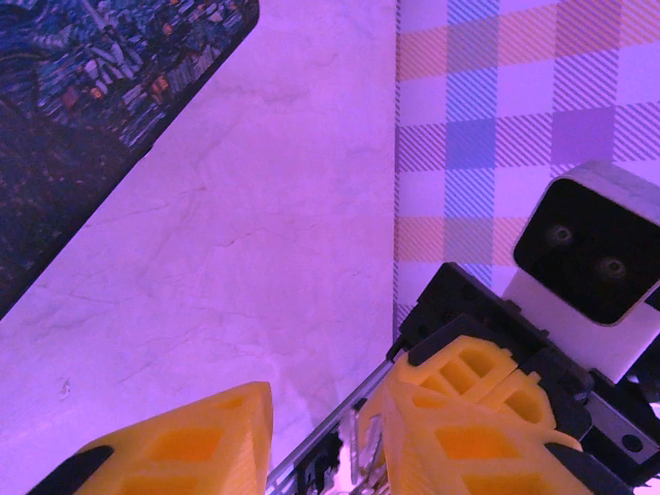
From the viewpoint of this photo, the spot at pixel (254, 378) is 37.9 cm away.
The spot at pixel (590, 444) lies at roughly 15.1 cm from the camera.
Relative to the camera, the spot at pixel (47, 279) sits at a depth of 21.1 cm.
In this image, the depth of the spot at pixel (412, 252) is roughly 80.2 cm.
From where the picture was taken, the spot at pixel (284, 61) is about 40.3 cm away.
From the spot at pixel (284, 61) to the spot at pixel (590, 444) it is 38.9 cm.
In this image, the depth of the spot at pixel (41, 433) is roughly 21.2 cm.
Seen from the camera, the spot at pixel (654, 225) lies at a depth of 11.5 cm.
